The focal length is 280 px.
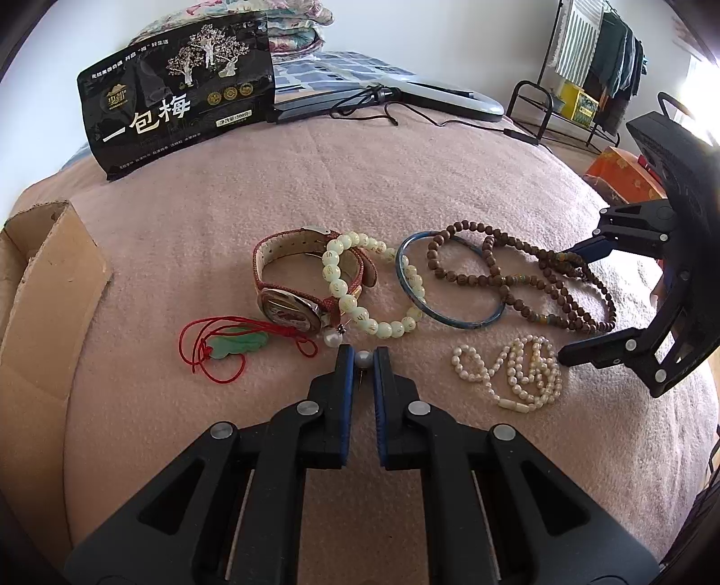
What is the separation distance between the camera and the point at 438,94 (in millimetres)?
357

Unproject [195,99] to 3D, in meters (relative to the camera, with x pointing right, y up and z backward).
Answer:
(-0.185, 0.207, -0.219)

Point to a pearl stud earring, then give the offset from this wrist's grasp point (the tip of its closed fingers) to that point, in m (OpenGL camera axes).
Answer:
[363, 358], offset (0.001, 0.003, 0.015)

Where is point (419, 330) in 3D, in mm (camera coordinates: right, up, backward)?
(29, -23, -135)

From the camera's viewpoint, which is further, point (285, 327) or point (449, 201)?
point (449, 201)

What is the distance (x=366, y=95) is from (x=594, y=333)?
388 mm

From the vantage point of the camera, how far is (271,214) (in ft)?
0.584

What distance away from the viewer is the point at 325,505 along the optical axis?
0.082m

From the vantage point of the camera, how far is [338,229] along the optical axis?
17.4 cm

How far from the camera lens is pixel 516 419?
107 millimetres

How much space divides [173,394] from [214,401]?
0.074ft

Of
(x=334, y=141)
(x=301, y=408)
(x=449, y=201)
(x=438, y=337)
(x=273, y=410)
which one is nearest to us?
(x=301, y=408)

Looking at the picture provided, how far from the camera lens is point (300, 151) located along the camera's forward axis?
239mm

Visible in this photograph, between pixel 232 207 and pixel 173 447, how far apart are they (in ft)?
0.524

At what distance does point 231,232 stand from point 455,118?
1.248 ft

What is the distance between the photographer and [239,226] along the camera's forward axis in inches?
6.66

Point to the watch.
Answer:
[294, 288]

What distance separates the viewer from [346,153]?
0.794ft

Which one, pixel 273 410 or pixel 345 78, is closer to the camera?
pixel 273 410
